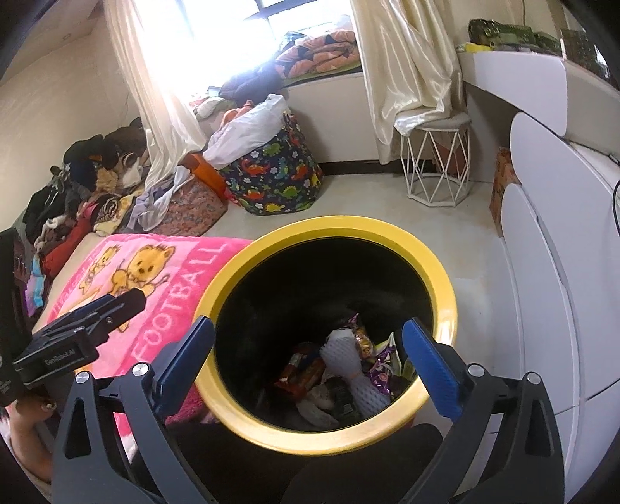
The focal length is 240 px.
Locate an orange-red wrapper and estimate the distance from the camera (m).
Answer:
[302, 368], 0.365 m

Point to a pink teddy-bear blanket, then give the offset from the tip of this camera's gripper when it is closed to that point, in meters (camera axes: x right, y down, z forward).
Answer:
[174, 264], offset (-0.247, -0.018, 0.260)

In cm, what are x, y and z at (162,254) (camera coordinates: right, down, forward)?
(-30.3, 0.2, 42.6)

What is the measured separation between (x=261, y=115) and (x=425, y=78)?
2.547 ft

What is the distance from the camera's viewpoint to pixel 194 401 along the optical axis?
0.740ft

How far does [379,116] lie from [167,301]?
1.128 m

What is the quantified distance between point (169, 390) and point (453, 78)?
1.214 meters

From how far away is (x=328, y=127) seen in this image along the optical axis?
1268 millimetres

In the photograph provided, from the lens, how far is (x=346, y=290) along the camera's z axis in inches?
14.18

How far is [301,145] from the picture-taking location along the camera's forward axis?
118.9cm

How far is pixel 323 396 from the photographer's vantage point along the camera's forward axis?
0.333 m

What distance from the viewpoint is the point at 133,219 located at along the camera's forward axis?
1317 mm

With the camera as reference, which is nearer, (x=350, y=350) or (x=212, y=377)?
(x=212, y=377)

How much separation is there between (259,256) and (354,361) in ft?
0.710

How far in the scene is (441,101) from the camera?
2.292ft

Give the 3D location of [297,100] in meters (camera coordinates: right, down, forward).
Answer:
(-0.064, -0.904, 1.191)

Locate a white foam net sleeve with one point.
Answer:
(349, 361)

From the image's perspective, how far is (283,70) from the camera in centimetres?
107.5

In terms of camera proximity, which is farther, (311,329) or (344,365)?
(311,329)

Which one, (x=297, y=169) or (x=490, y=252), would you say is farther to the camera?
(x=297, y=169)
